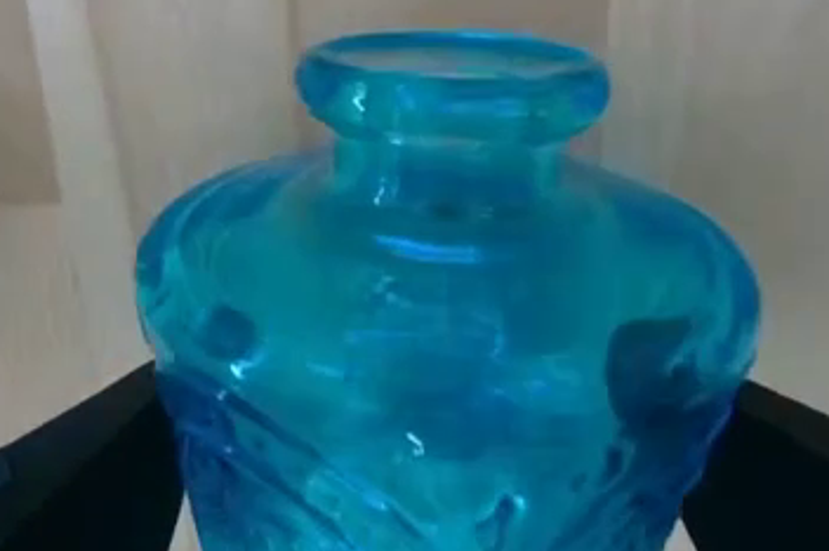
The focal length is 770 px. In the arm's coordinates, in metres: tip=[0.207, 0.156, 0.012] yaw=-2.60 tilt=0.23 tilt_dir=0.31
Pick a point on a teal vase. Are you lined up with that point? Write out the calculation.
Teal vase: at (451, 410)
Spot straight below the gripper: (421, 385)
Error right in the picture ≈ 0.008 m
Error up in the picture ≈ 0.016 m (measured in the arm's xy plane; from this camera angle, the point appears below the landing spot)
Picture right, in the arm's axes = (cos(yaw), sin(yaw)) = (cos(-2.60), sin(-2.60)) = (-0.857, -0.516)
Picture up, in the arm's axes = (-sin(yaw), cos(yaw)) = (0.516, -0.857)
Move = error right × picture right + error up × picture up = 0.008 × (-0.857, -0.516) + 0.016 × (0.516, -0.857) = (0.001, -0.018) m
New position = tip + move = (0.207, 0.156) + (0.001, -0.018) = (0.208, 0.138) m
Distance to move = √(0.001² + (-0.018)²) = 0.018 m
Lined up (within 0.02 m)? 0.018 < 0.02, so yes
